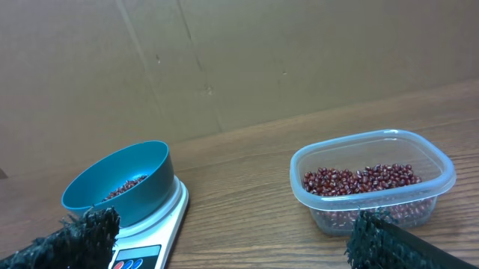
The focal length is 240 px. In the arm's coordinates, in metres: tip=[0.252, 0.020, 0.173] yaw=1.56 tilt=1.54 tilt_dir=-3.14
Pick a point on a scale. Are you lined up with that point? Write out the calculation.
Scale: pixel (145, 242)
Going straight down, the gripper lands: below the picture
Gap right in the picture ≈ -0.184 m
Gap up in the picture ≈ 0.164 m
Picture right, in the arm's axes = (cos(yaw), sin(yaw)) = (cos(1.56), sin(1.56)) = (0.011, 1.000)
Picture up, in the arm's axes = (-sin(yaw), cos(yaw)) = (-1.000, 0.011)
Move = gap right × picture right + gap up × picture up = -0.184 × (0.011, 1.000) + 0.164 × (-1.000, 0.011) = (-0.166, -0.182) m
New position = tip + move = (0.252, 0.020) + (-0.166, -0.182) = (0.086, -0.162) m
Distance to move = √((-0.166)² + (-0.182)²) = 0.246 m
Lined up (within 0.02 m)? 0.246 ≥ 0.02, so no
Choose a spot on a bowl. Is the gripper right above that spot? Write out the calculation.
Bowl: pixel (142, 159)
Going straight down, the gripper lands: below the picture
Gap right in the picture ≈ -0.223 m
Gap up in the picture ≈ 0.317 m
Picture right, in the arm's axes = (cos(yaw), sin(yaw)) = (cos(1.56), sin(1.56)) = (0.011, 1.000)
Picture up, in the arm's axes = (-sin(yaw), cos(yaw)) = (-1.000, 0.011)
Move = gap right × picture right + gap up × picture up = -0.223 × (0.011, 1.000) + 0.317 × (-1.000, 0.011) = (-0.319, -0.220) m
New position = tip + move = (0.252, 0.020) + (-0.319, -0.220) = (-0.067, -0.200) m
Distance to move = √((-0.319)² + (-0.220)²) = 0.388 m
Lined up (within 0.02 m)? 0.388 ≥ 0.02, so no
